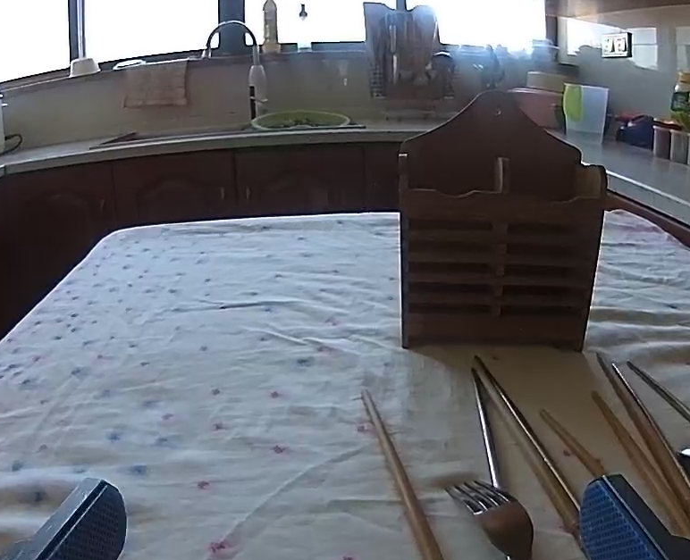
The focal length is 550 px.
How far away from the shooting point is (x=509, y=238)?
14.50 inches

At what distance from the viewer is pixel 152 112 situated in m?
1.886

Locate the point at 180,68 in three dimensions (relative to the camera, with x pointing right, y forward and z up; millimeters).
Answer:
(-592, 1845, 776)

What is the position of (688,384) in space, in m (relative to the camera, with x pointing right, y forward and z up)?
(0.245, 0.334, -0.070)

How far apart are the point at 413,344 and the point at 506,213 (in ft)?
0.386

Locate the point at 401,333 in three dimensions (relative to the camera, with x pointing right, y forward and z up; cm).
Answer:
(4.4, 42.4, -4.1)

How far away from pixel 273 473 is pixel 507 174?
0.238 metres

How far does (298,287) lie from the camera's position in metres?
0.519

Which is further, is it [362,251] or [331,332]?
[362,251]

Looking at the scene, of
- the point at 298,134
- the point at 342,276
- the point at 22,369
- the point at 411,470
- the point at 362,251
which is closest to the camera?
the point at 411,470

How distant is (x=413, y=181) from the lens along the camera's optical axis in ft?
1.347

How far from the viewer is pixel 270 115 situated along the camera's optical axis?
1722mm

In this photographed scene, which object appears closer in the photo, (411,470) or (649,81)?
(411,470)

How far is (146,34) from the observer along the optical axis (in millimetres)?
1980

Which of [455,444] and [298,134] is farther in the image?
[298,134]

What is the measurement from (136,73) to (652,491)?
6.722ft

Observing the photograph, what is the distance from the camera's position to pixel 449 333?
398mm

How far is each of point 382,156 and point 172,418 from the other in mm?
1267

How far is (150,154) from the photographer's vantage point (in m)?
1.426

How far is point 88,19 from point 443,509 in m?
2.345

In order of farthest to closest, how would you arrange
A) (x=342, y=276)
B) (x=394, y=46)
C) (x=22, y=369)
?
(x=394, y=46) > (x=342, y=276) > (x=22, y=369)

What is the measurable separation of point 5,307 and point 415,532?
155.3 centimetres

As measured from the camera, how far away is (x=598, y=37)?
5.768 feet
